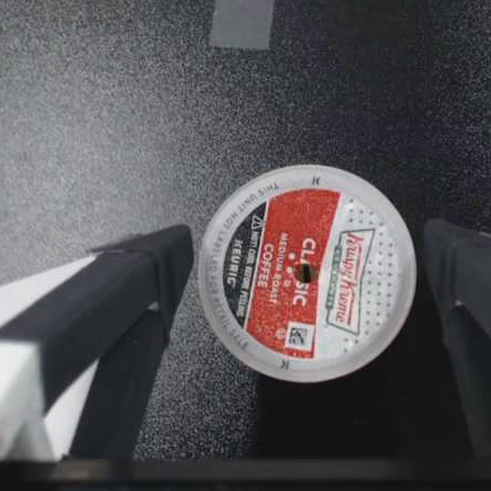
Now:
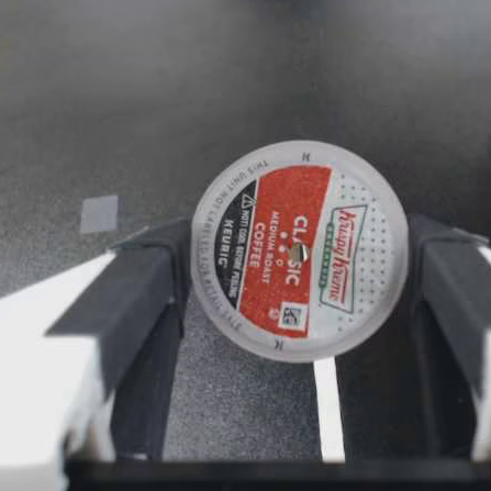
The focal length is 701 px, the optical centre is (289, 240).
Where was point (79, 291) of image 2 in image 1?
on the gripper
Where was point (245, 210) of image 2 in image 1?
moved
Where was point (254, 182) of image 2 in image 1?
moved
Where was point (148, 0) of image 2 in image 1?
out of view
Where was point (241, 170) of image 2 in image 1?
moved
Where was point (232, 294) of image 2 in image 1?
moved
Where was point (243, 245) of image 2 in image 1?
moved
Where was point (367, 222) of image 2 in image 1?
moved
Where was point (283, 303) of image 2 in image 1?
moved
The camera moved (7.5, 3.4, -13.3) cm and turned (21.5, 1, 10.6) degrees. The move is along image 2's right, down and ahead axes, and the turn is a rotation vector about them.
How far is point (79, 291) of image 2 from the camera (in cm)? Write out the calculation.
Match in image 1: it moves with the camera, so can't triangulate
Depth by eye ≈ 8.4 cm
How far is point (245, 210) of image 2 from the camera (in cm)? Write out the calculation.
Match in image 1: it moved, so can't triangulate
Depth by eye ≈ 12.4 cm
